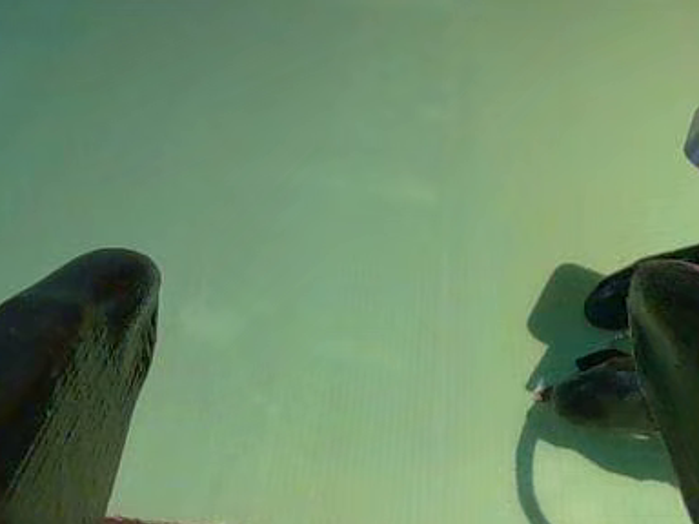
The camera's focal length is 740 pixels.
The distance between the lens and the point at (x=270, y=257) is 34.6 cm.
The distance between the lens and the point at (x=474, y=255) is 34.9 cm.
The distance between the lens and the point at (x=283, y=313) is 32.5 cm.
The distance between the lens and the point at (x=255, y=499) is 27.1 cm.
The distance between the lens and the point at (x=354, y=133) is 40.6 cm.
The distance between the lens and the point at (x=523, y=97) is 42.8 cm.
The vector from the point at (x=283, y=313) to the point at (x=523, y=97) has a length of 20.5 cm.
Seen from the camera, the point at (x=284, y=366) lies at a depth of 30.8 cm.
